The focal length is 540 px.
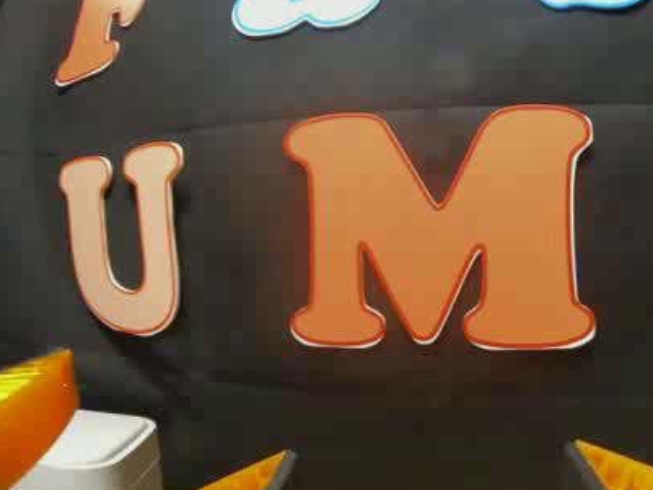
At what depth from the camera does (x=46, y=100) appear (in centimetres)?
85.6

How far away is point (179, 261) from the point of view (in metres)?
0.72

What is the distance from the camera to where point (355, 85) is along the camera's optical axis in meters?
0.64

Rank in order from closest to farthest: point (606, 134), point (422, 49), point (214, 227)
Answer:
point (606, 134) → point (422, 49) → point (214, 227)

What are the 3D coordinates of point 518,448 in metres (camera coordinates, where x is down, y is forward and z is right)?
(0.294, 0.572, 0.230)

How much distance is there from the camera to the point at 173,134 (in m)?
0.73

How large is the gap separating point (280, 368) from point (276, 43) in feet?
1.67

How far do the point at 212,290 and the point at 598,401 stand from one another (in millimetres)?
528

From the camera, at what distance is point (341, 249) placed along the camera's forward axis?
2.090 ft

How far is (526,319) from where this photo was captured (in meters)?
0.56

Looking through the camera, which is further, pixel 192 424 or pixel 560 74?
pixel 192 424

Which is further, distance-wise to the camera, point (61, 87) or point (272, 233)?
point (61, 87)

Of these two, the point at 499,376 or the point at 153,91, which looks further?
the point at 153,91

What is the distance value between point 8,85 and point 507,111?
3.242 feet

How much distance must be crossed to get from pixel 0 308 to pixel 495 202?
0.93m

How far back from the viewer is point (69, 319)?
0.81 metres

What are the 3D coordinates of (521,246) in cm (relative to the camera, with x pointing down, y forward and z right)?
(0.3, 56.5, 22.3)

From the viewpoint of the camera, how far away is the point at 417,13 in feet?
2.04

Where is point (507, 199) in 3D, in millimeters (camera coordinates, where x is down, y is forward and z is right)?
(-60, 571, 208)

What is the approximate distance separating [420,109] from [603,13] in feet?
0.95

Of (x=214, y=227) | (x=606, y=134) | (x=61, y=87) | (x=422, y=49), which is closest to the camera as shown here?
(x=606, y=134)

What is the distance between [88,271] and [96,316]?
8.3 centimetres

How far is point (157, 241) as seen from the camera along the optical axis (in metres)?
0.72
